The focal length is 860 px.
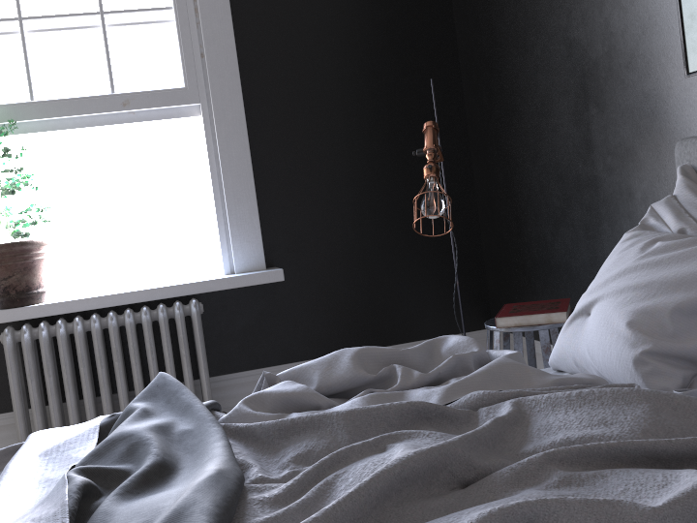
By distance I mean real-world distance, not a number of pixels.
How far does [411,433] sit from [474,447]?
18 cm

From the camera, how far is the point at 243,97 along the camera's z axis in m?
5.04

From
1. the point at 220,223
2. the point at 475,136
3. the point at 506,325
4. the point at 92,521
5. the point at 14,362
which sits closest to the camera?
the point at 92,521

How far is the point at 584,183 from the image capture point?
13.2 feet

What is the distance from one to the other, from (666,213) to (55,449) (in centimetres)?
197

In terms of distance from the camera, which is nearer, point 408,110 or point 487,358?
point 487,358

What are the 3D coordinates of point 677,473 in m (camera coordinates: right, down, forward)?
(0.56, 0.36, 1.46)

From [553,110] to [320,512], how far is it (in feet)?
10.6

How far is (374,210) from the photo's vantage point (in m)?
5.24

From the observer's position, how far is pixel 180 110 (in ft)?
16.1

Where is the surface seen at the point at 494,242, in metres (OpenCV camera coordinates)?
(0.89, -0.12, 5.22)

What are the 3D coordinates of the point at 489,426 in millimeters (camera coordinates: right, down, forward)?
(294, 343, 1791)

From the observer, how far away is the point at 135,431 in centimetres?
200

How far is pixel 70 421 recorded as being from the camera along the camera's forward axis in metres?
4.52

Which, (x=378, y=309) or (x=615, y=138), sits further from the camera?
(x=378, y=309)

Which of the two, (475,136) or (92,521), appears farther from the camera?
(475,136)

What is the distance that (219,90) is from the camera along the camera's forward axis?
487cm

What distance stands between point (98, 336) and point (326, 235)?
1.45 m

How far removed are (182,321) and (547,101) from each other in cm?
222

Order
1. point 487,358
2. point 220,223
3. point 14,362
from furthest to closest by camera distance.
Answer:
point 220,223 > point 14,362 > point 487,358

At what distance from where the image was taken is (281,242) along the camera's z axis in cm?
512

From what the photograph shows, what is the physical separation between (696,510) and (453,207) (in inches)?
161

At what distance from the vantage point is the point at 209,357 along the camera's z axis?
5.05 metres
